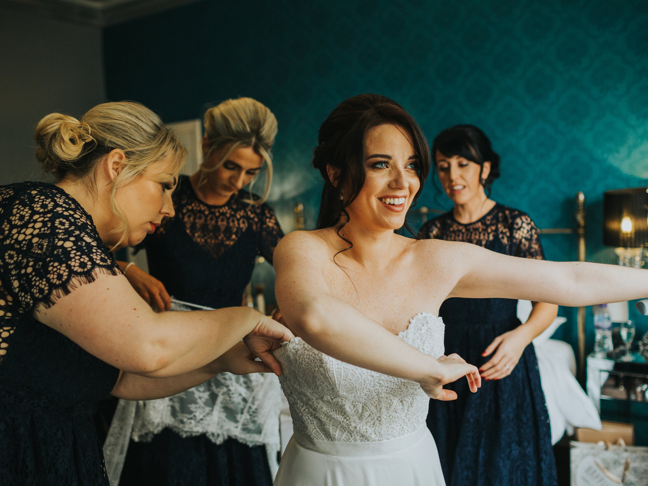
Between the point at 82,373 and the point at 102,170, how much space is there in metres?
0.48

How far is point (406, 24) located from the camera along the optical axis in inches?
152

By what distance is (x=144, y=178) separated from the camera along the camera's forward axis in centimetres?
131

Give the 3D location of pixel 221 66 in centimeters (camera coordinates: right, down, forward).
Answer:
(-95, -163, 474)

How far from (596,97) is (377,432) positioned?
9.50 ft

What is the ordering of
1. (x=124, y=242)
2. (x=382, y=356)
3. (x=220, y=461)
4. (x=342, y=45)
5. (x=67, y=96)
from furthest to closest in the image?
(x=67, y=96)
(x=342, y=45)
(x=220, y=461)
(x=124, y=242)
(x=382, y=356)

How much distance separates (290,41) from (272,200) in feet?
4.47

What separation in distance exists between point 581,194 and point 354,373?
265 centimetres

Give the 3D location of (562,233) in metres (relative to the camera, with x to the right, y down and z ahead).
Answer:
(1.57, -0.06, 3.46)

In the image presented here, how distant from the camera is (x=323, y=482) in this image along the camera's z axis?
51.9 inches

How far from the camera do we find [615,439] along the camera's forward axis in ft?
9.95

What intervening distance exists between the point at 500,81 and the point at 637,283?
8.56ft

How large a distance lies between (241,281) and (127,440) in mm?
766

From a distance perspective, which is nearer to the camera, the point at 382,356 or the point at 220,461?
the point at 382,356

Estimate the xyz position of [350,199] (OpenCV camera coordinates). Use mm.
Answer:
(70, -115, 1375)

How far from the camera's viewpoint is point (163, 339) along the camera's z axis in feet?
3.32

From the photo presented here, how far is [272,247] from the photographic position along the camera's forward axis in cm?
224

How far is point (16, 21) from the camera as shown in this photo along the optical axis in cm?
470

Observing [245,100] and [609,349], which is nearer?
[245,100]

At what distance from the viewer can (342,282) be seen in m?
1.40

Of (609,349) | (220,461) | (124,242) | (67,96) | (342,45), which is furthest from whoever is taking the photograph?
(67,96)

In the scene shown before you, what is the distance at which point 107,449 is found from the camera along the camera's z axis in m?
2.02
